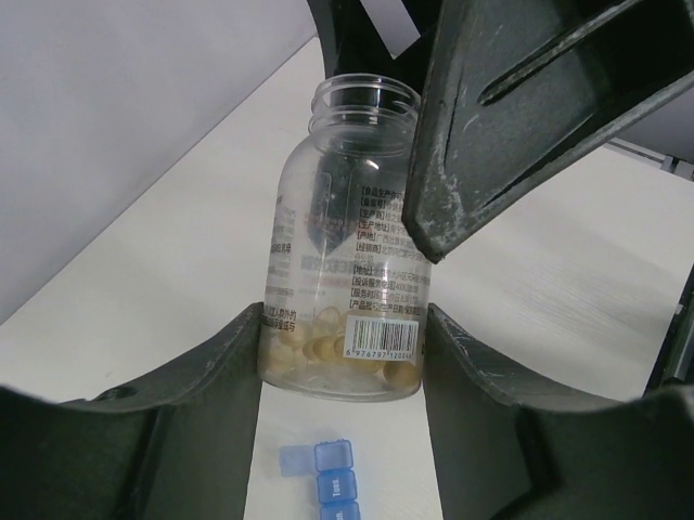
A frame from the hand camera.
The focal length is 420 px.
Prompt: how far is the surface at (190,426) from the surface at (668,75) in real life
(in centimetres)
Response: 13.3 centimetres.

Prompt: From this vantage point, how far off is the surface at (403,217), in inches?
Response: 3.8 inches.

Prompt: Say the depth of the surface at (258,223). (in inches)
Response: 23.7 inches.

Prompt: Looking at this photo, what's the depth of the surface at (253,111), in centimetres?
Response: 71.2 centimetres.

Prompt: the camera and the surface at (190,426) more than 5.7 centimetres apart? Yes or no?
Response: Yes.

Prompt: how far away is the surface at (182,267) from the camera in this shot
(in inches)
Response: 22.8 inches.

